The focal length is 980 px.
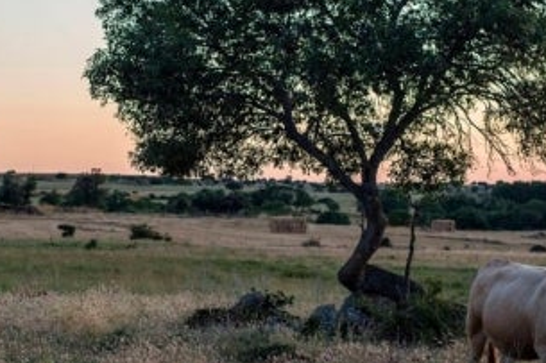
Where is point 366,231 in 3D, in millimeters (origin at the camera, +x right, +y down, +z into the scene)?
(2088, 1136, 22135)

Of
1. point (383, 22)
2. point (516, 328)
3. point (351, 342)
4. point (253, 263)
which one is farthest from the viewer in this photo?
point (253, 263)

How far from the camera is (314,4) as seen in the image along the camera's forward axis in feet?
74.1

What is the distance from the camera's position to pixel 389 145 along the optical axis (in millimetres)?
22726

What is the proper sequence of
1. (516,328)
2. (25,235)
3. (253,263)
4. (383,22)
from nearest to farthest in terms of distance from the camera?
(516,328) → (383,22) → (253,263) → (25,235)

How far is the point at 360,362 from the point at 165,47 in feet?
35.3

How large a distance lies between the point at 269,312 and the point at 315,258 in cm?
3400

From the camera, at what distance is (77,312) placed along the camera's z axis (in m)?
18.0

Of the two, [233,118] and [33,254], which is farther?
[33,254]

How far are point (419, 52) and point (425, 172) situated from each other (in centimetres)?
472

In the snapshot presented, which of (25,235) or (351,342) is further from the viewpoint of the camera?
(25,235)

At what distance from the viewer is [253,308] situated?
65.2 ft

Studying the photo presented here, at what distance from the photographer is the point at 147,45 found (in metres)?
21.6

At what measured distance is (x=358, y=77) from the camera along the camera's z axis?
856 inches

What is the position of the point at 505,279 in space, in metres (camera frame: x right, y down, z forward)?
(3.22, 1.37, 13.69)

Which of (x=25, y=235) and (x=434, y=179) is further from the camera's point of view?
(x=25, y=235)

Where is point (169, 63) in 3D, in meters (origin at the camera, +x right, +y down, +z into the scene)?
(-2.29, -2.59, 21.44)

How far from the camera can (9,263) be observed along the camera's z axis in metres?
43.7

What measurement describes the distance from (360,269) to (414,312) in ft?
12.1

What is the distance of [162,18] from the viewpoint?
72.1ft

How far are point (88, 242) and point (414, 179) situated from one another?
3817 cm

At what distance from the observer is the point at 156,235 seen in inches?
2682

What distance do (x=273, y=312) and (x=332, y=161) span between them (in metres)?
4.91
